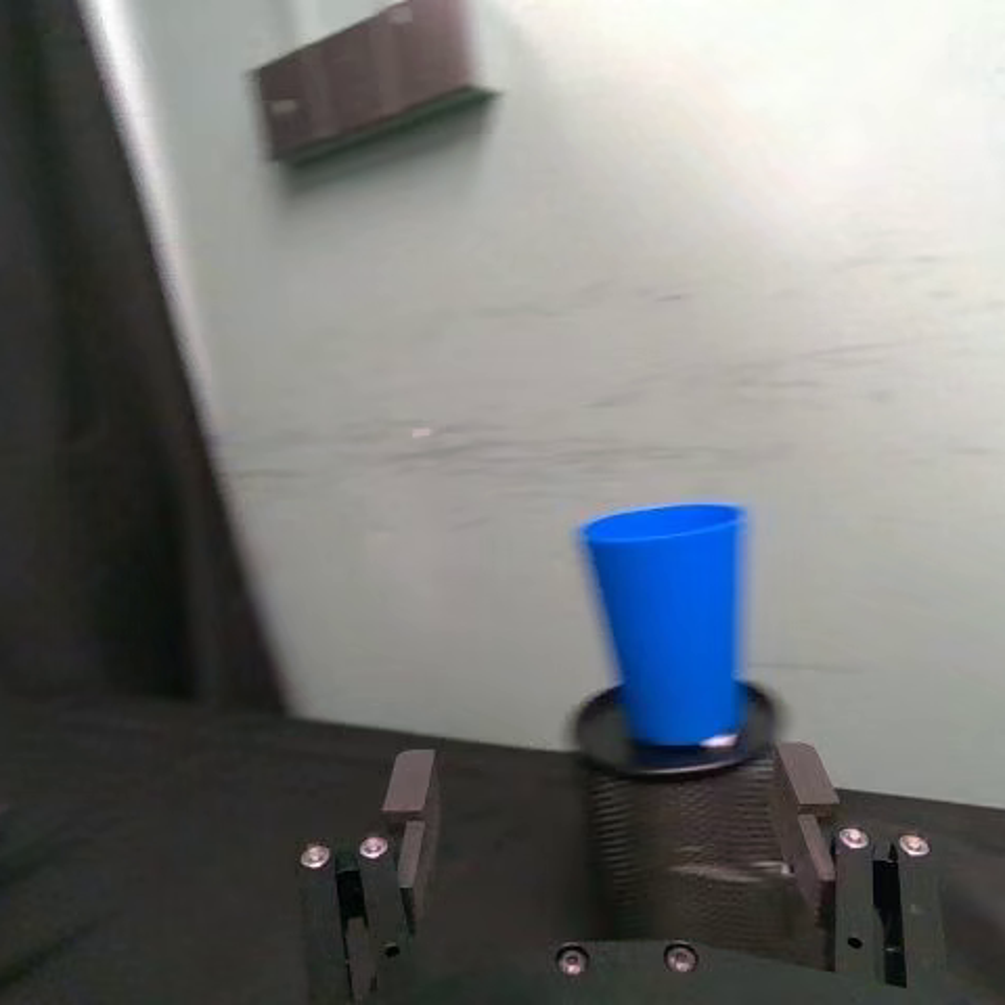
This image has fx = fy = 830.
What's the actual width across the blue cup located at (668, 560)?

I'd estimate 47 mm.

